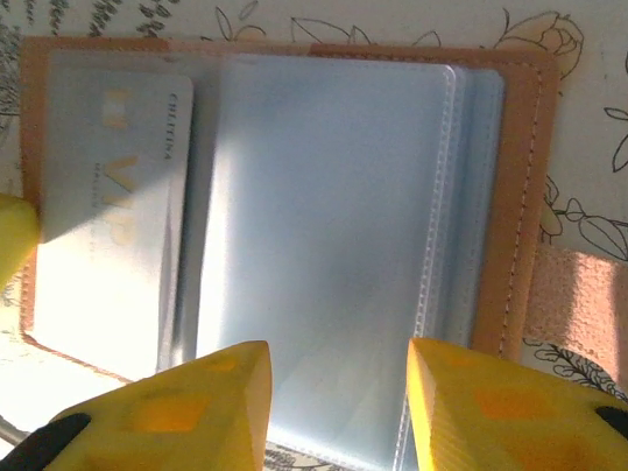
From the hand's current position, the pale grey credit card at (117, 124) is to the left.
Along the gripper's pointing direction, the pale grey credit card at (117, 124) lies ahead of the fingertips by 5.7 cm.
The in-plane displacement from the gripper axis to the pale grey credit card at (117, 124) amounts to 6.3 cm left and 3.4 cm up.
